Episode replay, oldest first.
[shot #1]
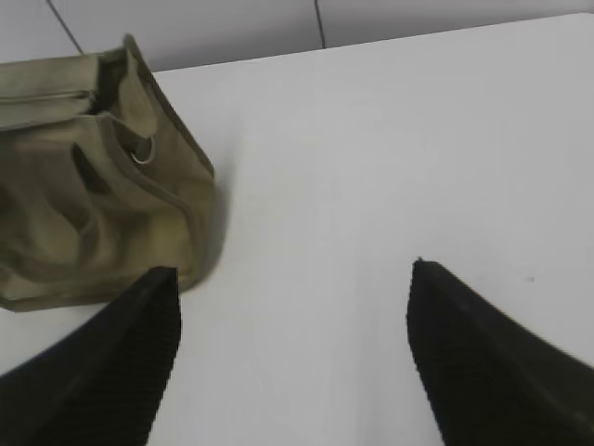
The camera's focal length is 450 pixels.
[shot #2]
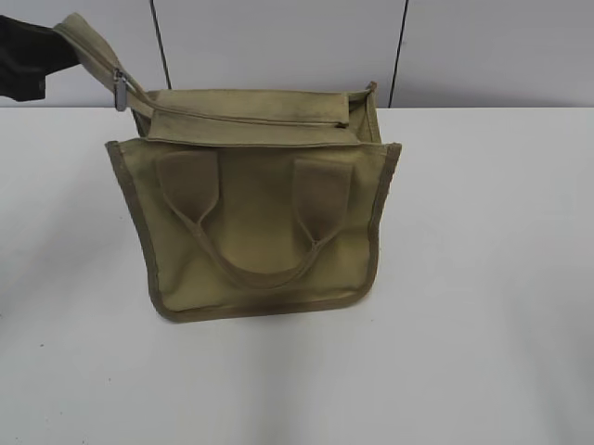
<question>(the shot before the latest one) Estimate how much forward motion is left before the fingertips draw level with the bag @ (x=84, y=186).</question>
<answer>237 mm</answer>
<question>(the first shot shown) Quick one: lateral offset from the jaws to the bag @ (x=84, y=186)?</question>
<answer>left by 159 mm</answer>
